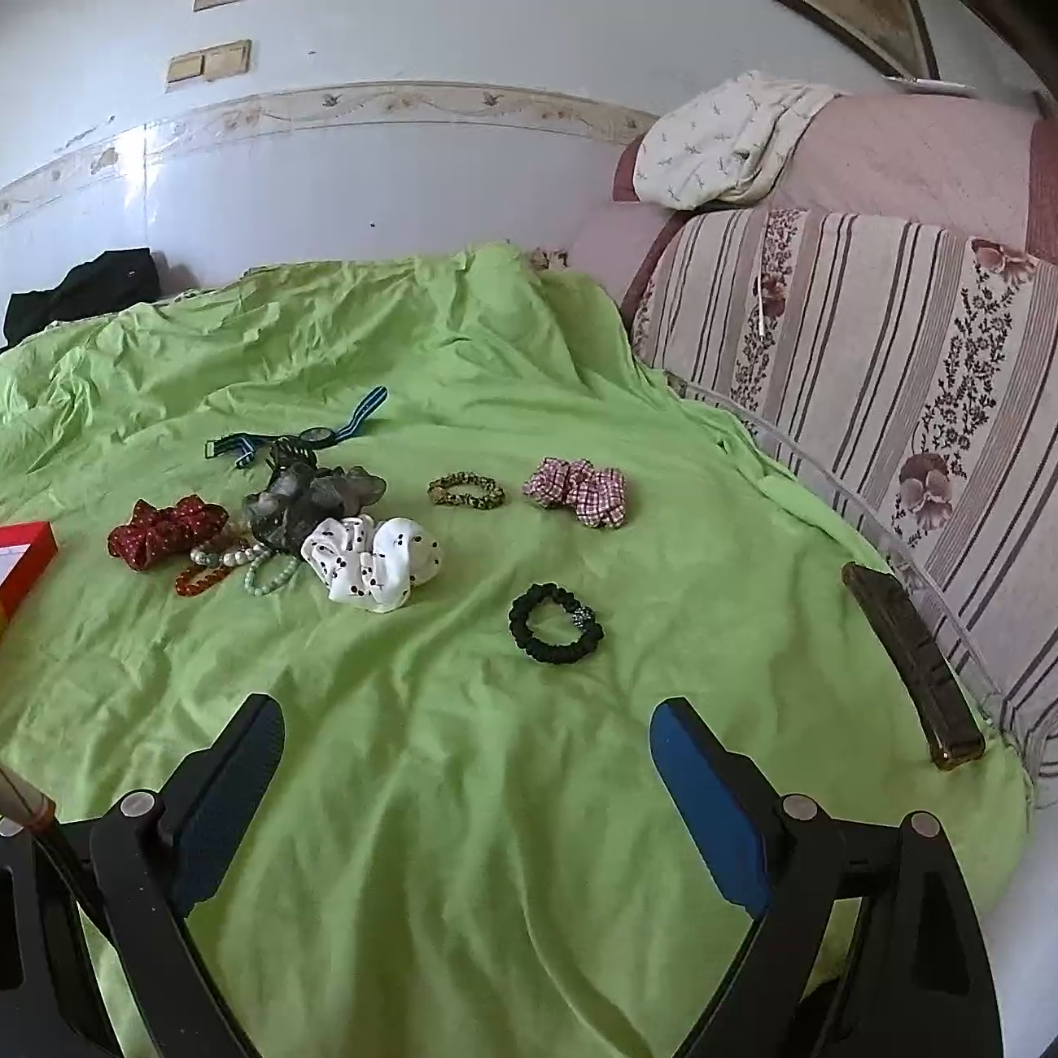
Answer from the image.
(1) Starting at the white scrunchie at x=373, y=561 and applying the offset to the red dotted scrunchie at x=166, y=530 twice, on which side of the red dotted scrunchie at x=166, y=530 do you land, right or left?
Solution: left
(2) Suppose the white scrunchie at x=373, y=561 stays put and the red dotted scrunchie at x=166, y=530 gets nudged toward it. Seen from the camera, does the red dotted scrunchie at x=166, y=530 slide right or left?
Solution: right
